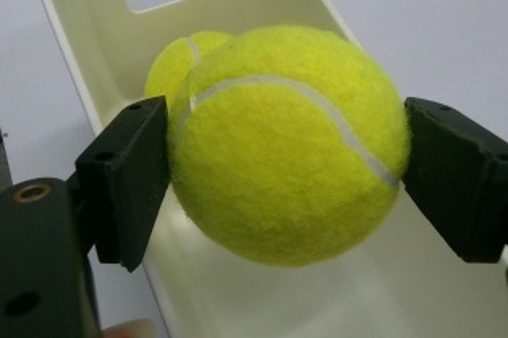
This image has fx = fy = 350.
[INFO] width of the tennis ball seen at 288,135 in scene: 6.7 centimetres
[INFO] depth of the tennis ball seen at 288,135: 8.6 centimetres
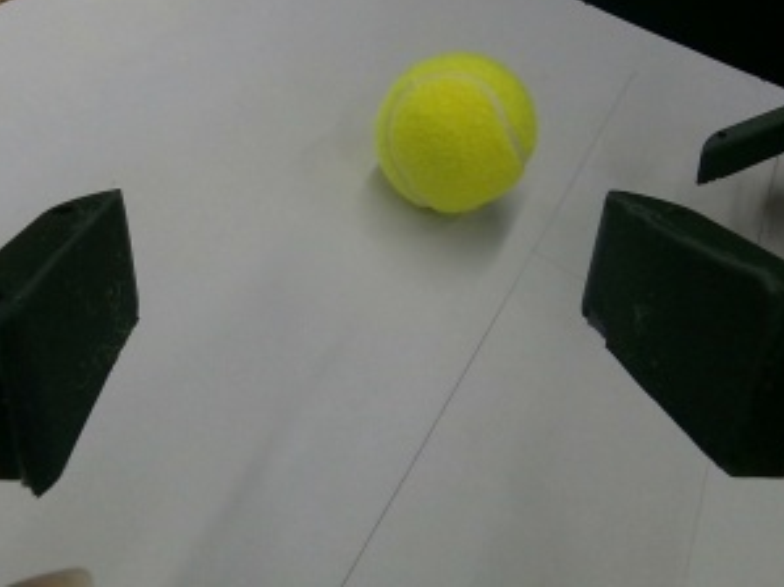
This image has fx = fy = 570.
[INFO] depth of the tennis ball seen at 454,121: 21.6 centimetres
